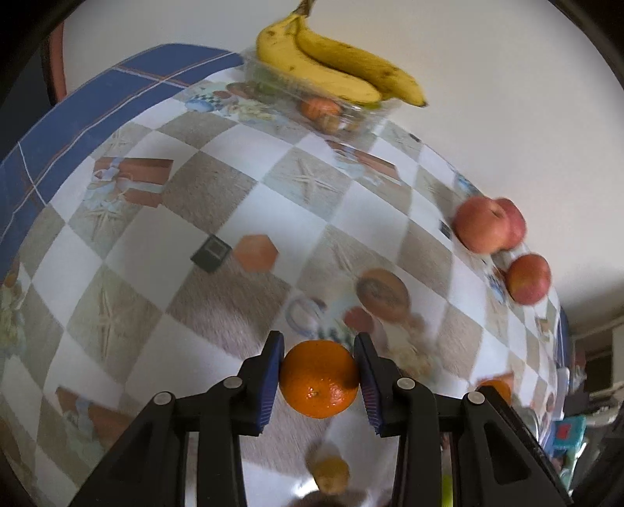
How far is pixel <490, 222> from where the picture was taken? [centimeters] Roughly 20.5 centimeters.
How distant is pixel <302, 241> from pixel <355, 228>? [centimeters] Roughly 4.7 centimeters.
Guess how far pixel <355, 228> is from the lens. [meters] Roughly 0.192 meters.
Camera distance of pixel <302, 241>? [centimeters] Roughly 17.4 centimeters.
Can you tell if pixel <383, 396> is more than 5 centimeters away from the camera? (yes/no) Yes.
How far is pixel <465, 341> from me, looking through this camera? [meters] Roughly 0.193 meters.
